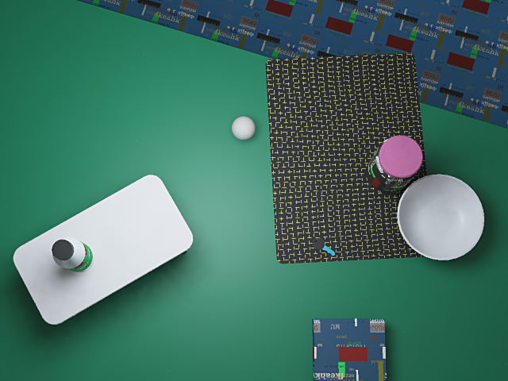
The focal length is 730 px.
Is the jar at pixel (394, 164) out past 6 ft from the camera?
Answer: No
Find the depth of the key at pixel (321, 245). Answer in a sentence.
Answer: The depth of the key at pixel (321, 245) is 4.2 ft.
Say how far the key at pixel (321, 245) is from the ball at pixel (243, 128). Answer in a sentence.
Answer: From the key at pixel (321, 245) to the ball at pixel (243, 128) it is 0.8 ft.
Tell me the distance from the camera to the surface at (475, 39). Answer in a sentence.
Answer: The distance from the camera to the surface at (475, 39) is 7.0 ft.
